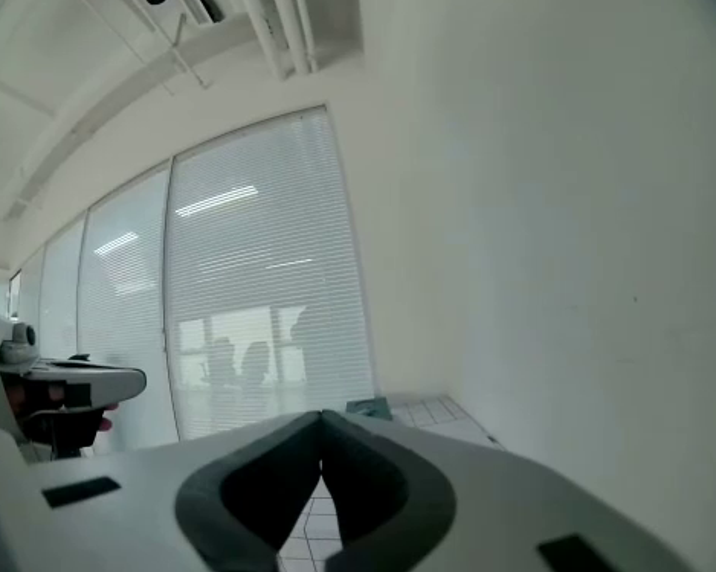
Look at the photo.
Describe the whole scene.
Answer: A pale gripper with dark fingers is in the foreground of a bright, white-walled room. Large glass panels with closed blinds line the wall on the left, reflecting lights and silhouettes. Another device, with fingertips showing beside it, is at the left edge, and pipes run along the ceiling.
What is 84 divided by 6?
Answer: It's 14
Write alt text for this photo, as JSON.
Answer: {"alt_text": "Wide-angle view over a gripper with dark fingers toward a white wall and glass panels with blinds"}
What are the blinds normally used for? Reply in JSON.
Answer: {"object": "blinds", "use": "blocking light and giving privacy"}
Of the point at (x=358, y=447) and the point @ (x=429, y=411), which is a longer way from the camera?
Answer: point @ (x=429, y=411)
